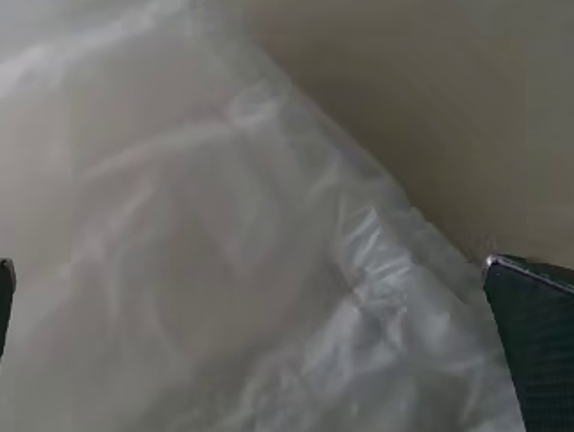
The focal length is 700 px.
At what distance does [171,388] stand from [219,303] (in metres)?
0.02

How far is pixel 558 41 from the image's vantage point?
148mm

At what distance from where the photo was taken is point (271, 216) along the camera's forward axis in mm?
129

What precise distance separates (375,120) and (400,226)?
0.086 feet

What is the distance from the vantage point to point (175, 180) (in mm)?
133

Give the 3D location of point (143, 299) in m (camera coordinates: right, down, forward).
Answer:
(-0.026, 0.015, 0.122)

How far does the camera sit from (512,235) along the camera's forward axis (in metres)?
0.12

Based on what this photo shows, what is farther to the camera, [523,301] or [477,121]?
[477,121]

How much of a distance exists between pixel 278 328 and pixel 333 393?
0.02 metres

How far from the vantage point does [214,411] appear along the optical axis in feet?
0.37

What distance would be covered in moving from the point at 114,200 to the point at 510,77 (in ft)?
0.27

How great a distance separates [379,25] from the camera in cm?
16.0

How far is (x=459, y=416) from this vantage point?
10.9 centimetres

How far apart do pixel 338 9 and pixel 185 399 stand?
97 millimetres

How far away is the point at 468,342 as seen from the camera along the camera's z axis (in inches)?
4.49

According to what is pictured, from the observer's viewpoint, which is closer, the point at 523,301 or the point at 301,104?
the point at 523,301

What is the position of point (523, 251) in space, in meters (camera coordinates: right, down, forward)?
(0.038, 0.006, 0.122)

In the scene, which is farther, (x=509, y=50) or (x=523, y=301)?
(x=509, y=50)

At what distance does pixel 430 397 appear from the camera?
0.357 feet

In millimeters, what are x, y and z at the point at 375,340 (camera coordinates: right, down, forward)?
(14, 20, 116)

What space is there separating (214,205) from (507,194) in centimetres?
5.2
